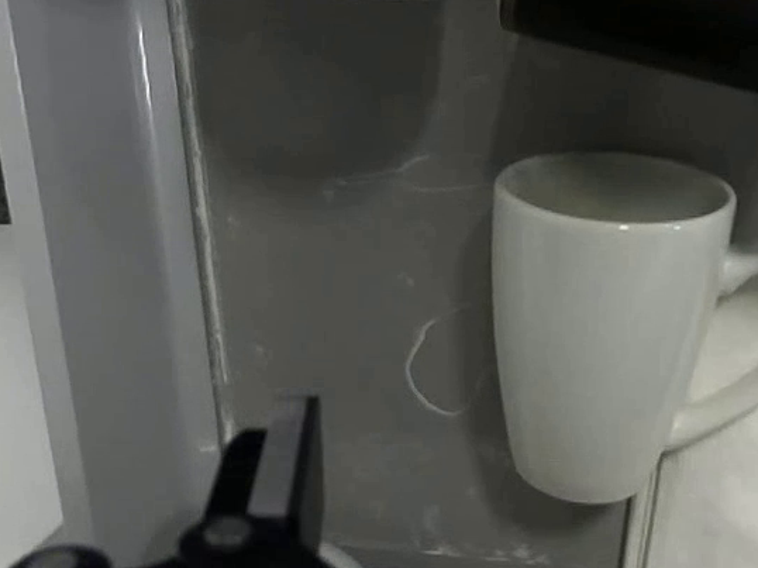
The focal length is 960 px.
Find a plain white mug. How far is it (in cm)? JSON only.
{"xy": [619, 264], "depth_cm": 26.7}
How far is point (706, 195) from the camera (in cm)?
29.3
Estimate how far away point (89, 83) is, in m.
0.33
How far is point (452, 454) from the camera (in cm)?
37.6
